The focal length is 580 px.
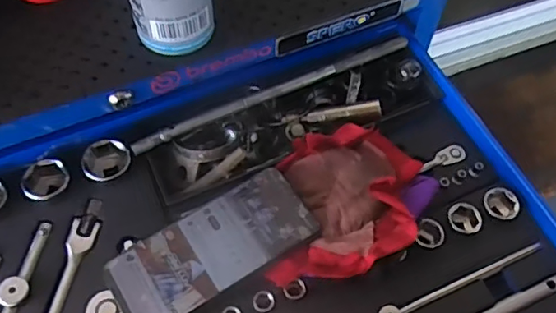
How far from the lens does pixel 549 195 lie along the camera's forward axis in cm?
152.8

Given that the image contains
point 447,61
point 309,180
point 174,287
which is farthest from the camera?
point 447,61

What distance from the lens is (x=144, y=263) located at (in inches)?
17.76

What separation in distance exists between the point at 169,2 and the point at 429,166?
10.56 inches

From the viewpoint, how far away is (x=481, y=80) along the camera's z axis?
1840 millimetres

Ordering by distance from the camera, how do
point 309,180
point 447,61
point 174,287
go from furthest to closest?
point 447,61 > point 309,180 > point 174,287

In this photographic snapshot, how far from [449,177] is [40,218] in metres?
0.353

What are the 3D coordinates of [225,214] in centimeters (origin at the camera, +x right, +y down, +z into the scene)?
(-4.3, 4.7, 47.0)

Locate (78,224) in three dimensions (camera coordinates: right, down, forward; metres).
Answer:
(-0.166, 0.057, 0.478)

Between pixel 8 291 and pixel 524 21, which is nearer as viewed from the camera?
pixel 8 291

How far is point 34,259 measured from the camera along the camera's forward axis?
45.8cm

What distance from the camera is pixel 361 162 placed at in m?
0.503

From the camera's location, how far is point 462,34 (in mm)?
1987

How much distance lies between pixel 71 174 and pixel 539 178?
1309 mm

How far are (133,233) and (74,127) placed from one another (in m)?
0.117

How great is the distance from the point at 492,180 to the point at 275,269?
0.221 meters

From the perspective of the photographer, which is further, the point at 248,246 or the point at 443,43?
the point at 443,43

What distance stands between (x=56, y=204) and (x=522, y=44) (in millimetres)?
1674

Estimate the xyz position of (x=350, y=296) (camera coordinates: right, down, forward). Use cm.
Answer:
(5.7, 10.9, 44.7)

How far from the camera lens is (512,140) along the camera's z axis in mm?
1455

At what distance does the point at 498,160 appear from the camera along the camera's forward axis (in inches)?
20.14

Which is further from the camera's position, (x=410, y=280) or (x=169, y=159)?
(x=169, y=159)

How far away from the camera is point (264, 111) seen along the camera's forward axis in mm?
544
